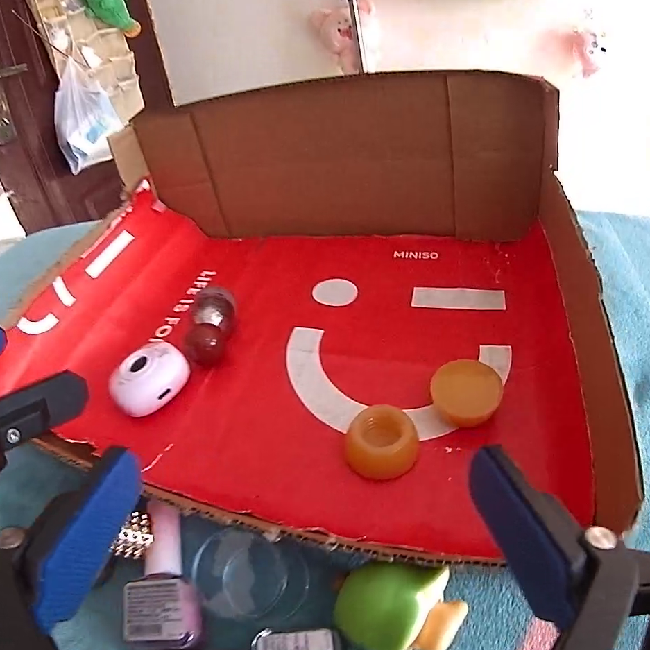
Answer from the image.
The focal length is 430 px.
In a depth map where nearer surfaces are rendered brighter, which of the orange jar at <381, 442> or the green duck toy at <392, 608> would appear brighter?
The green duck toy.
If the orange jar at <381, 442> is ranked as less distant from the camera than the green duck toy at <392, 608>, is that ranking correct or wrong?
Wrong.
